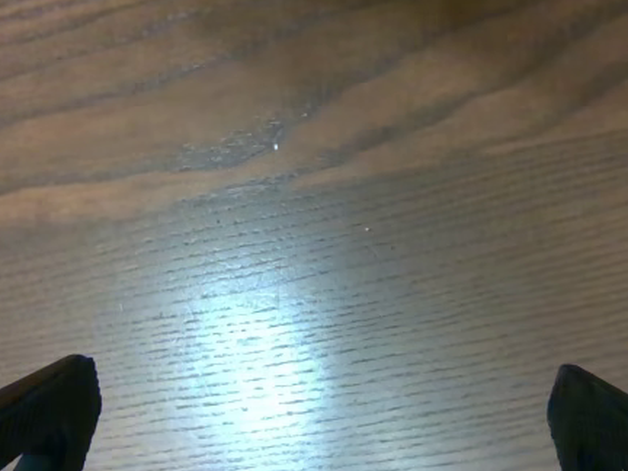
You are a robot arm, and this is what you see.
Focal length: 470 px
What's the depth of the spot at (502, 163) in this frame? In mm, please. 178 millimeters
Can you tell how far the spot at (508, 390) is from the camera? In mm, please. 205 millimeters
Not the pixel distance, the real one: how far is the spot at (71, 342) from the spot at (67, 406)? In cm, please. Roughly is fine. 14 centimeters
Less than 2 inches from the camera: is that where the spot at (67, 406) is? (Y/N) N
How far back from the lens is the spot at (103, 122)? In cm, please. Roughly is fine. 18 centimeters
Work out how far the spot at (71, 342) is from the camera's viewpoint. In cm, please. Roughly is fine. 21 centimeters
